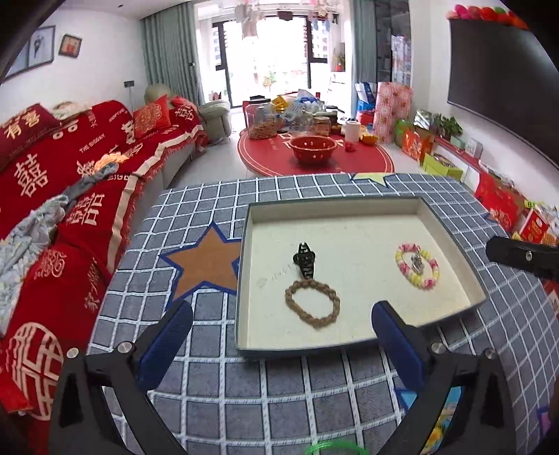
Input: closer one? pixel (x=250, y=163) / pixel (x=295, y=64)
a) pixel (x=250, y=163)
b) pixel (x=295, y=64)
Output: a) pixel (x=250, y=163)
Input: Tell me how far into the scene pixel (x=265, y=121) sits, measured from the camera.
a) 107.1 centimeters
b) 223.5 centimeters
c) 51.3 centimeters
d) 466.6 centimeters
Output: a) 107.1 centimeters
Input: Tell me the distance between the camera and pixel (x=441, y=261).
a) 24.9 centimeters
b) 51.6 centimeters
Output: a) 24.9 centimeters
Input: Looking at this photo, what's the depth of pixel (x=317, y=71)?
a) 33.4 centimeters
b) 72.6 centimeters
c) 158.0 centimeters
d) 343.8 centimeters
Output: d) 343.8 centimeters
Input: Need depth of pixel (x=205, y=192) from the camera.
a) 21.0 centimeters
b) 41.7 centimeters
c) 82.7 centimeters
Output: b) 41.7 centimeters
Input: What's the camera depth reading for pixel (x=349, y=110)?
a) 979.1 centimeters
b) 535.3 centimeters
c) 292.6 centimeters
d) 1791.0 centimeters
Output: c) 292.6 centimeters
